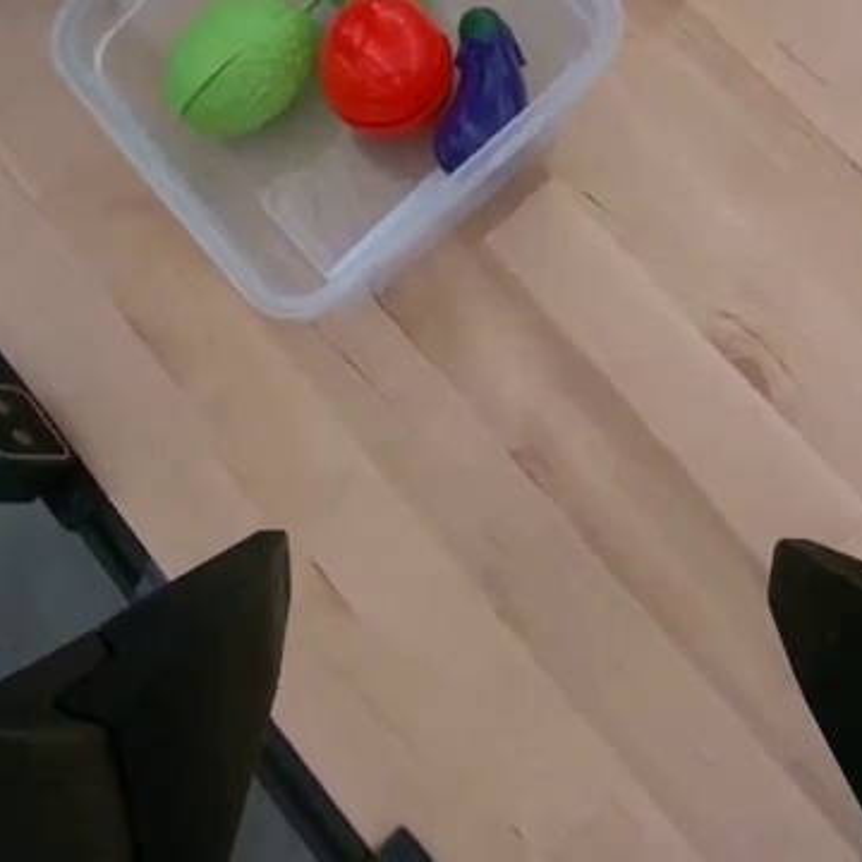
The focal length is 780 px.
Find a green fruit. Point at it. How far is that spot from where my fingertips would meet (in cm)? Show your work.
Where the fingertips would meet: pixel (528, 567), depth ≈ 10.9 cm
Green fruit: pixel (243, 58), depth ≈ 31.1 cm
Ahead = object depth − fingertip depth = 31.1 − 10.9 = 20.2 cm
Right of the fingertips ≈ -9.5 cm
Down from the fingertips ≈ -17.1 cm
Straight-line distance = √(ahead² + right² + down²) = √(20.2² + (-9.5)² + (-17.1)²) = 28.1 cm
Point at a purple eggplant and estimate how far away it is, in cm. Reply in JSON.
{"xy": [487, 104], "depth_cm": 31.0}
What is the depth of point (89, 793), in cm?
5.6
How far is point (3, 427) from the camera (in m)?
0.32
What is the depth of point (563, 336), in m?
0.33
